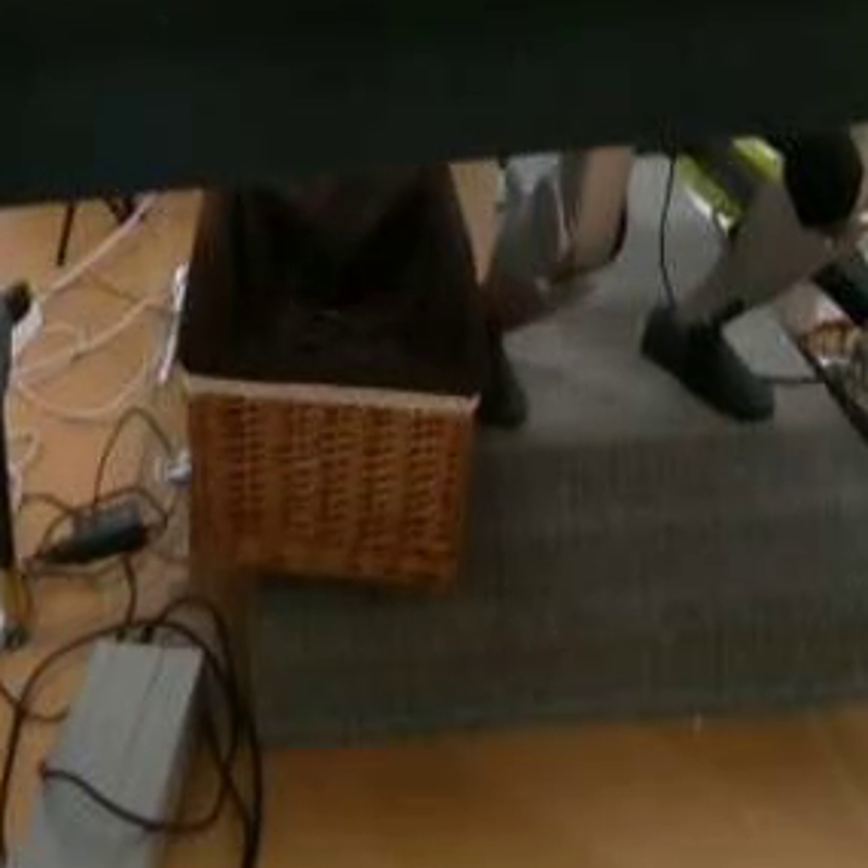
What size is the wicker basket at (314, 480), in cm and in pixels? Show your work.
Physical size ~ 28.7 cm
Opposite edges: (197, 470), (464, 494)
Size in the image = sqrt((464 - 197)**2 + (494 - 470)**2) = 268 px
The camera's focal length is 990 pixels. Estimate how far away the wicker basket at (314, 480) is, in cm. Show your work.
Distance = focal length * physical size / size in the image = 990 * 28.7 / 268 = 106.0 cm
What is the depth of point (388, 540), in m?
1.085
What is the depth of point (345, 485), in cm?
105.6
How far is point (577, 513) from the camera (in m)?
1.181
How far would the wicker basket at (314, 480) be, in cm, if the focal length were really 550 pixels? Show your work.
Distance = focal length * physical size / size in the image = 550 * 28.7 / 268 = 58.9 cm
